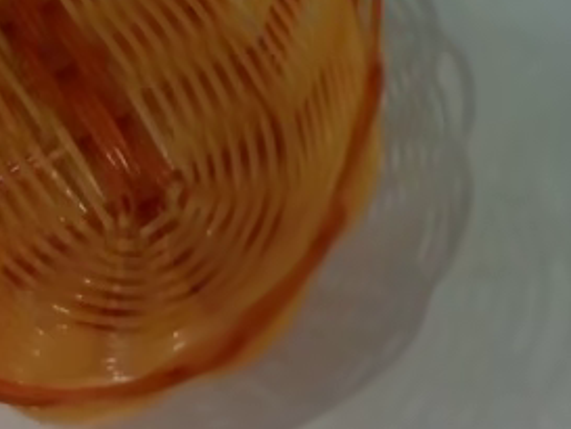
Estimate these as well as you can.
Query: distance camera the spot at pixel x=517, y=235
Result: Estimated at 26.2 centimetres.
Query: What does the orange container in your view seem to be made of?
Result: Woven wicker or plastic strands
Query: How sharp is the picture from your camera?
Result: Rather blurry
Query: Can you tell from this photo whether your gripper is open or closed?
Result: No, the gripper isn't visible
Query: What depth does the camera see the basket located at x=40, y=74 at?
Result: Roughly 29.1 centimetres from the viewpoint.
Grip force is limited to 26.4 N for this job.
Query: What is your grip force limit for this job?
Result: 26.4 N
